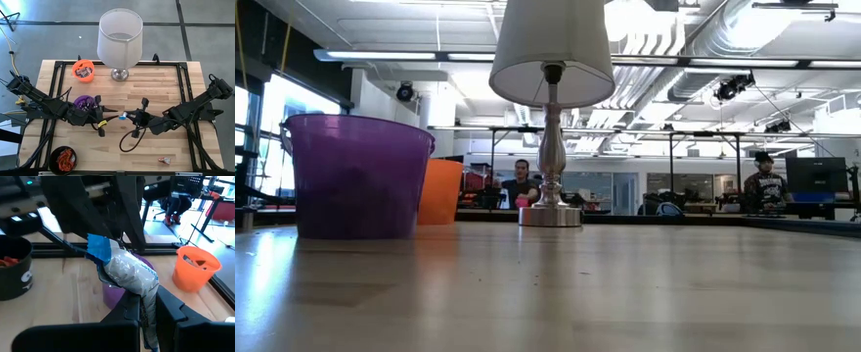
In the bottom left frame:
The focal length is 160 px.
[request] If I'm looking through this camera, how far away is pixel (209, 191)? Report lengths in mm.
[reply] 2442 millimeters
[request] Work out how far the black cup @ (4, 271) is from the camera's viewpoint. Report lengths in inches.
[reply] 14.7 inches
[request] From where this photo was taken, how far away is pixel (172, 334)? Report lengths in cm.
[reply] 5.9 centimeters
